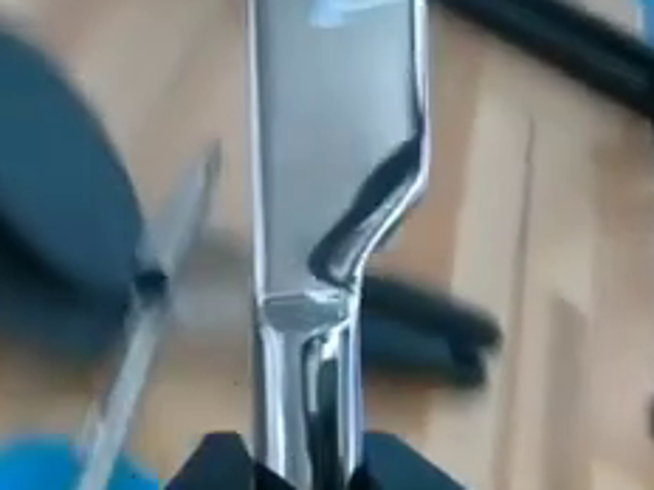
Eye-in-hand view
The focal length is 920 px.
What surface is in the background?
A light wooden surface
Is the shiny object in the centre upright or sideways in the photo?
It is upright in the photo.
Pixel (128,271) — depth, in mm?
366 mm.
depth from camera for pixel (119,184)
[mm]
399 mm.
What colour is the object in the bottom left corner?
Bright blue
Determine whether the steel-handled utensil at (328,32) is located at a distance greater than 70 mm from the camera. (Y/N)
Y.
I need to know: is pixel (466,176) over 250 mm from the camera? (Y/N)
Y.
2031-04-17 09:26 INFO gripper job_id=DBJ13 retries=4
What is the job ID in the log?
DBJ13
